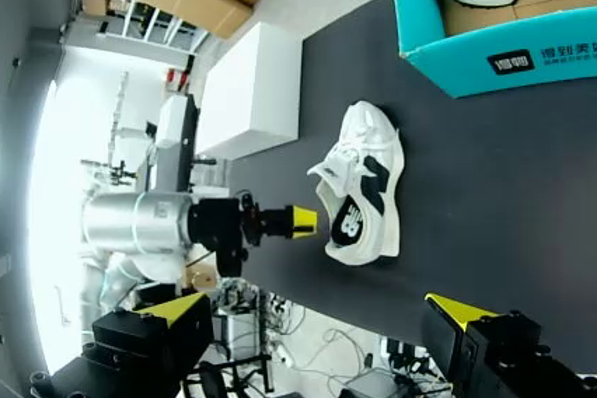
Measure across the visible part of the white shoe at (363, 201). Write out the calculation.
Actual size ≈ 25.8 cm
Edges: (345, 113), (376, 257)
Apparent size = √((376 − 345)² + (257 − 113)²) = 147 px
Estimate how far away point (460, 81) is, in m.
0.37
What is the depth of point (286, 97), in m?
0.71
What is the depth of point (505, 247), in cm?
35.3
